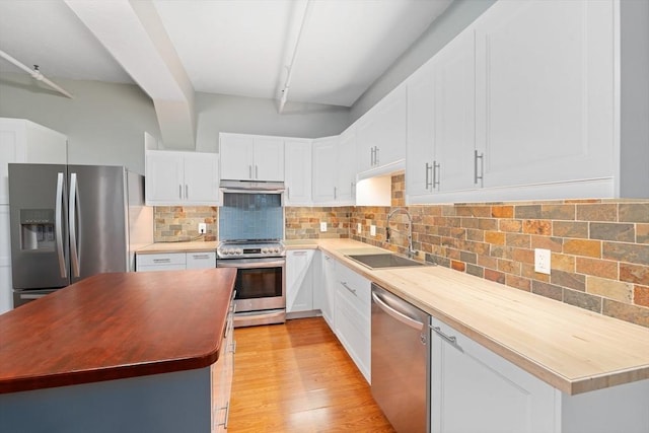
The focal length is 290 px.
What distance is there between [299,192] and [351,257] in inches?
54.9

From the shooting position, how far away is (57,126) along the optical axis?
3326 millimetres

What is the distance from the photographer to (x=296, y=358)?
2.59 m

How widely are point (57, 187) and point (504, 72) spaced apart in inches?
135

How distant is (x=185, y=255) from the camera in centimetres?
310

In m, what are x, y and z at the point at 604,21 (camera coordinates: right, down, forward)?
(0.82, -0.57, 0.85)

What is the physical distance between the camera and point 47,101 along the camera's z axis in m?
3.30

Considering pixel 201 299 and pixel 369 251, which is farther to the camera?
pixel 369 251

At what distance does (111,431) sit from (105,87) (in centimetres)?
390

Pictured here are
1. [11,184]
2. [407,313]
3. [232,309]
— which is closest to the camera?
[407,313]

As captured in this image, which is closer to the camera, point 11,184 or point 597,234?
point 597,234

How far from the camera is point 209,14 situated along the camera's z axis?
7.12 ft

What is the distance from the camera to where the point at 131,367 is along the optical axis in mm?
794

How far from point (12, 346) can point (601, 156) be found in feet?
6.22

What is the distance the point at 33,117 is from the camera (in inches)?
129

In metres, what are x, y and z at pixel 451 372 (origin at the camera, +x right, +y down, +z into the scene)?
(0.53, 0.65, 1.20)

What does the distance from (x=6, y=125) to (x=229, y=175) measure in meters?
2.01

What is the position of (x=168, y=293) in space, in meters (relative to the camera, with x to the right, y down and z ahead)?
(-0.78, 0.39, 1.46)

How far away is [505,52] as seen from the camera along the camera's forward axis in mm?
1197

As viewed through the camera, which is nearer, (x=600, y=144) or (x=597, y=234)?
(x=600, y=144)

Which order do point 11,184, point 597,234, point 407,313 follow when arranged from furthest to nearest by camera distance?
1. point 11,184
2. point 407,313
3. point 597,234

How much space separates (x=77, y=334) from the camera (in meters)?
0.99

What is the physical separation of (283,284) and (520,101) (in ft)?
9.27
